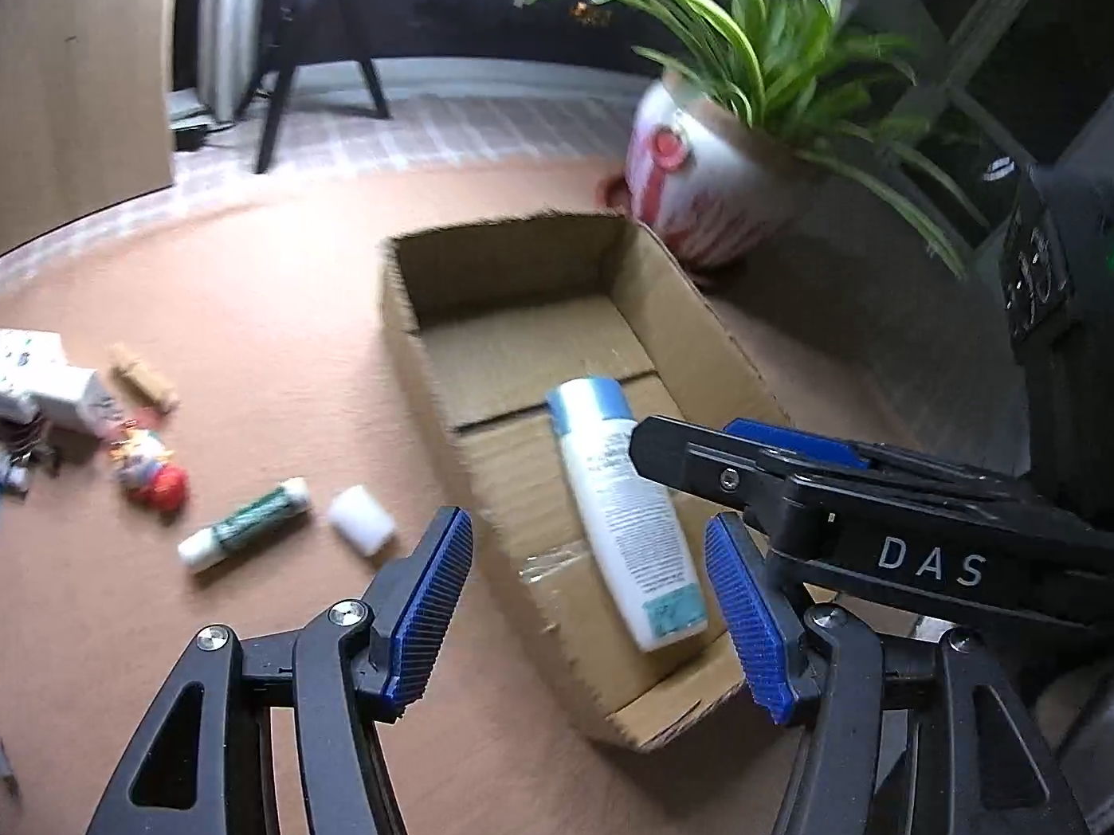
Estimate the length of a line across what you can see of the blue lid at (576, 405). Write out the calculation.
Physical span ≈ 4.1 cm
Edges: (550, 412), (623, 394)
Apparent span = √((623 - 550)² + (412 - 394)²) = 75 px
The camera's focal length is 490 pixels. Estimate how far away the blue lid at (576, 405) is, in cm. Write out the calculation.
Depth = focal length · physical span / apparent span = 490 · 4.1 / 75 = 26.8 cm
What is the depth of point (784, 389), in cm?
37.5
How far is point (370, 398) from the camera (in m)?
0.244
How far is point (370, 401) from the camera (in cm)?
24.4
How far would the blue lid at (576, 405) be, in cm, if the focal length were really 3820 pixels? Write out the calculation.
Depth = focal length · physical span / apparent span = 3820 · 4.1 / 75 = 208.8 cm
